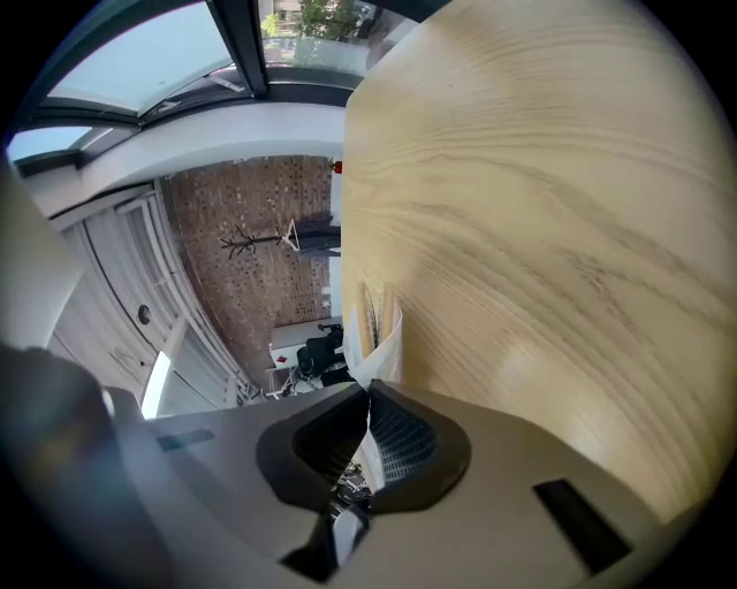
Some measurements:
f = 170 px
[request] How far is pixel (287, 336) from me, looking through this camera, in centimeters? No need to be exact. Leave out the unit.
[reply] 280
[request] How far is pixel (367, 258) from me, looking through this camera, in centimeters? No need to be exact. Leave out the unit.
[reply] 27
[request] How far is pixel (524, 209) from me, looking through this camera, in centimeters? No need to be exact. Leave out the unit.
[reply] 7
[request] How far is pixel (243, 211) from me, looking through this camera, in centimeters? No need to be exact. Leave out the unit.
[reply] 176
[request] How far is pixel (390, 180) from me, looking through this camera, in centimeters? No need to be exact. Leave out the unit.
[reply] 17
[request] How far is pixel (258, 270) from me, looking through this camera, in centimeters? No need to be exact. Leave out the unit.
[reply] 229
